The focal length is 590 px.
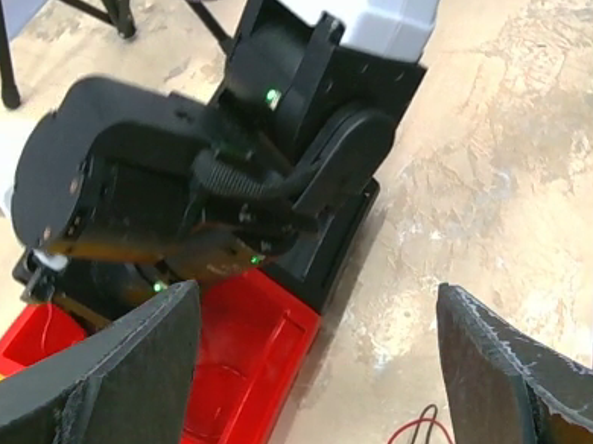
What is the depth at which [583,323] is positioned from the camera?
398 millimetres

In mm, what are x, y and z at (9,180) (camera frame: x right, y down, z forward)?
(-135, -20, 291)

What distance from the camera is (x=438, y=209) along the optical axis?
479mm

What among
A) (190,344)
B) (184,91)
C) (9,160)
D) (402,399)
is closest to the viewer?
(190,344)

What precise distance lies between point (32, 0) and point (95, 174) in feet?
2.286

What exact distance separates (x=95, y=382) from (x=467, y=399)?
66 mm

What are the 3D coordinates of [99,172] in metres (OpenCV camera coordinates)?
(-0.072, -0.018, 0.223)

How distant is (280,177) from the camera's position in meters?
0.258

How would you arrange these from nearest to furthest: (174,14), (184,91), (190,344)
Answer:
(190,344) → (184,91) → (174,14)

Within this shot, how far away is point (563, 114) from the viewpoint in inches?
19.88

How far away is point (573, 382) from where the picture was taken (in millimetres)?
82

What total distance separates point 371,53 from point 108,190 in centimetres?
11.5

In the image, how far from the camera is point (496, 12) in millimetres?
602

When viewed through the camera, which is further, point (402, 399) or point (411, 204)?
point (411, 204)

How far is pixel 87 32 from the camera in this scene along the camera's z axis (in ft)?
2.429

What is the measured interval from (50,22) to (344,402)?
63.0cm

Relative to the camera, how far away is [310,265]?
42.6 centimetres

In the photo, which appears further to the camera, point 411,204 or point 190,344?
point 411,204

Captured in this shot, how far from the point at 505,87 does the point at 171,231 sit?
1.313 ft

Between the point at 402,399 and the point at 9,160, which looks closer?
the point at 9,160

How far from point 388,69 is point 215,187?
0.287ft

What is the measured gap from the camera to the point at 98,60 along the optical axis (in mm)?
703

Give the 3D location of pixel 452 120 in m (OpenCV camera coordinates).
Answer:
(0.143, -0.093, 0.530)
